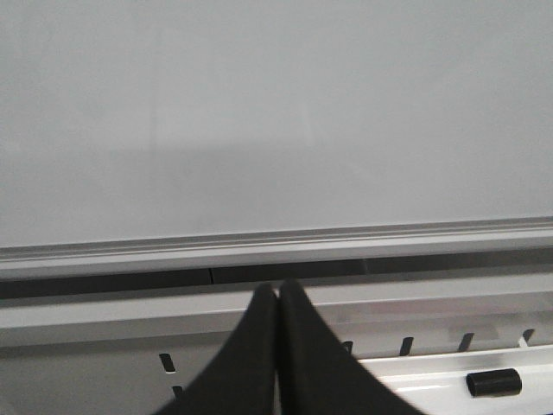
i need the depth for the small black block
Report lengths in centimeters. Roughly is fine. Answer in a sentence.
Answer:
It's roughly 27cm from the lens.
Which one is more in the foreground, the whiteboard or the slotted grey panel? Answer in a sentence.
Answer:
The whiteboard sits closer.
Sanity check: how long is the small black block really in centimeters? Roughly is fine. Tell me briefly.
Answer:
close to 3cm
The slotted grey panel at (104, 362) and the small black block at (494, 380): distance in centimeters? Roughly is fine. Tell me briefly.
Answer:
Estimated: 26cm.
